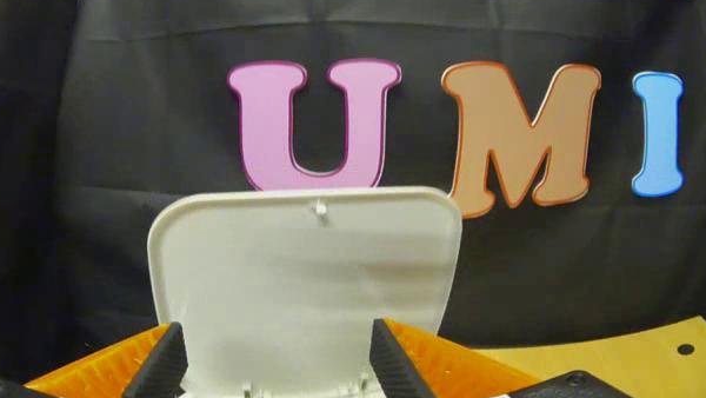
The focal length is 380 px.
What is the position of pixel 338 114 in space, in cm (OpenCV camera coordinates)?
(-2.3, -15.9, 60.7)

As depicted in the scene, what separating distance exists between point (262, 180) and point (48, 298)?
57.3 centimetres

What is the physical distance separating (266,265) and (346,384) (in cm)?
13.5

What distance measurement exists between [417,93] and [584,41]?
0.357 metres

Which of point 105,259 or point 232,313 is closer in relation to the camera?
point 232,313

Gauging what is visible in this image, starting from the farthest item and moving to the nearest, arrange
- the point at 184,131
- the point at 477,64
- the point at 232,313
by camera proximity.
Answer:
the point at 184,131 > the point at 477,64 > the point at 232,313

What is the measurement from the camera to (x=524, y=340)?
0.720 meters

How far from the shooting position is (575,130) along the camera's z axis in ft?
1.901

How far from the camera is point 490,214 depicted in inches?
25.14

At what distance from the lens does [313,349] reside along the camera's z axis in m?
0.225

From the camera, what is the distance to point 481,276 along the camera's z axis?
0.677 meters

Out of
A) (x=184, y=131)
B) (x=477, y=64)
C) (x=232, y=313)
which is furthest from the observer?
(x=184, y=131)

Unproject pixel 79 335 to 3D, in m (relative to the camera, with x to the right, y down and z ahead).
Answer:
(-0.642, 0.422, 0.686)

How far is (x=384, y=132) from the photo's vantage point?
61.0cm

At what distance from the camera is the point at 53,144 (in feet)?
1.891

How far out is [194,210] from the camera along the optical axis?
0.170 metres

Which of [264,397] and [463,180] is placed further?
[463,180]

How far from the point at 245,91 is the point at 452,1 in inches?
16.40

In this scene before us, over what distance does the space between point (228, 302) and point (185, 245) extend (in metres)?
0.047

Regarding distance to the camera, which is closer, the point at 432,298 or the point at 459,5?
the point at 432,298

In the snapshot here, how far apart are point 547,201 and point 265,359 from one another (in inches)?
23.12

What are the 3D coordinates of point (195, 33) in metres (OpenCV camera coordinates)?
(-0.287, -0.349, 0.585)

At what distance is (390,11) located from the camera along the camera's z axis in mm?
564
